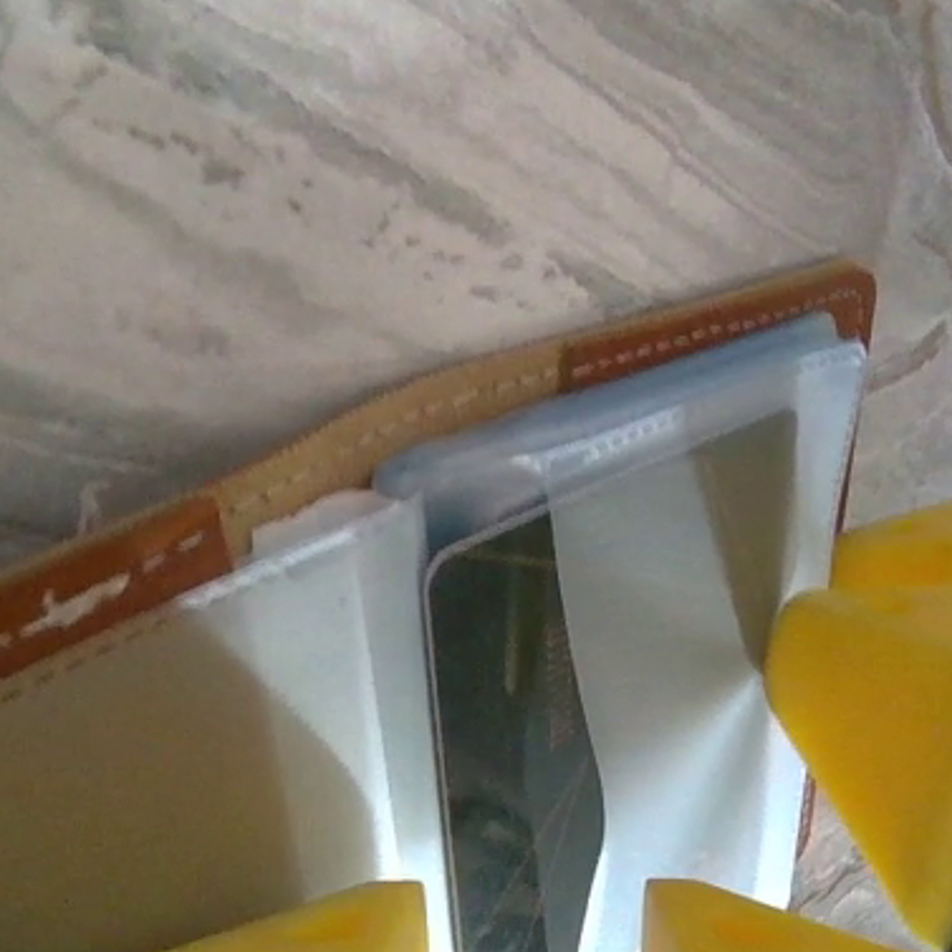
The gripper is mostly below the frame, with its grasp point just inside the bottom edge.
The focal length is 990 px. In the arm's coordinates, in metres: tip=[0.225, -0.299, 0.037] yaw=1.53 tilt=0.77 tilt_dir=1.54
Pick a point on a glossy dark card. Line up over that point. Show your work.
Glossy dark card: pixel (508, 789)
Where the gripper would land: (466, 881)
Error right in the picture ~ 0.006 m
Error up in the picture ~ 0.008 m
Picture right, in the arm's axes = (cos(yaw), sin(yaw)) = (cos(1.53), sin(1.53)) = (0.041, 0.999)
Picture up, in the arm's axes = (-sin(yaw), cos(yaw)) = (-0.999, 0.041)
Move = error right * picture right + error up * picture up = 0.006 * (0.041, 0.999) + 0.008 * (-0.999, 0.041) = (-0.008, 0.006) m
Target = tip + move = (0.225, -0.299) + (-0.008, 0.006) = (0.217, -0.293) m
Length of the move = sqrt((-0.008)**2 + 0.006**2) = 0.010 m
Lined up already (within 0.02 m)? 0.010 < 0.02, so yes
